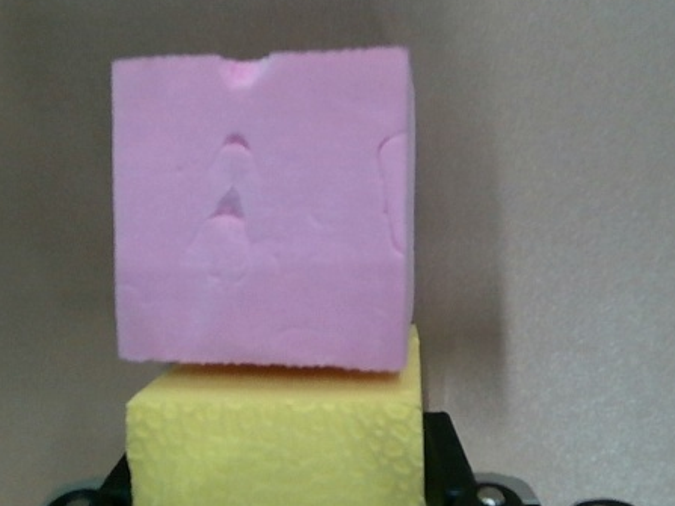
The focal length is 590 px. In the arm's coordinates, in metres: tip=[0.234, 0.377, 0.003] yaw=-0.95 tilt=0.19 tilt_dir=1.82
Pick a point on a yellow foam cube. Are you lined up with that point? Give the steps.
Yellow foam cube: at (278, 468)
Spot straight below the gripper: (300, 434)
Gap right in the picture ~ 0.009 m, after correcting for the viewing angle (in raw pixels, the point is left of the landing spot)
Gap up in the picture ~ 0.016 m, after correcting for the viewing angle (in raw pixels, the point is below the landing spot)
Picture right, in the arm's axes = (cos(yaw), sin(yaw)) = (cos(-0.95), sin(-0.95)) = (0.582, -0.813)
Picture up, in the arm's axes = (-sin(yaw), cos(yaw)) = (0.813, 0.582)
Move = gap right * picture right + gap up * picture up = 0.009 * (0.582, -0.813) + 0.016 * (0.813, 0.582) = (0.018, 0.002) m
New position = tip + move = (0.234, 0.377) + (0.018, 0.002) = (0.252, 0.379) m
Distance to move = sqrt(0.018**2 + 0.002**2) = 0.018 m
Lined up (within 0.02 m)? 0.018 < 0.02, so yes
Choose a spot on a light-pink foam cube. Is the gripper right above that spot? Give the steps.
Light-pink foam cube: at (263, 212)
Spot straight below the gripper: (300, 434)
Gap right in the picture ~ 0.007 m, after correcting for the viewing angle (in raw pixels, the point is left of the landing spot)
Gap up in the picture ~ 0.064 m
Picture right, in the arm's axes = (cos(yaw), sin(yaw)) = (cos(-0.95), sin(-0.95)) = (0.582, -0.813)
Picture up, in the arm's axes = (-sin(yaw), cos(yaw)) = (0.813, 0.582)
Move = gap right * picture right + gap up * picture up = 0.007 * (0.582, -0.813) + 0.064 * (0.813, 0.582) = (0.056, 0.032) m
New position = tip + move = (0.234, 0.377) + (0.056, 0.032) = (0.290, 0.409) m
Distance to move = sqrt(0.056**2 + 0.032**2) = 0.064 m
Lined up (within 0.02 m)? 0.064 >= 0.02, so no
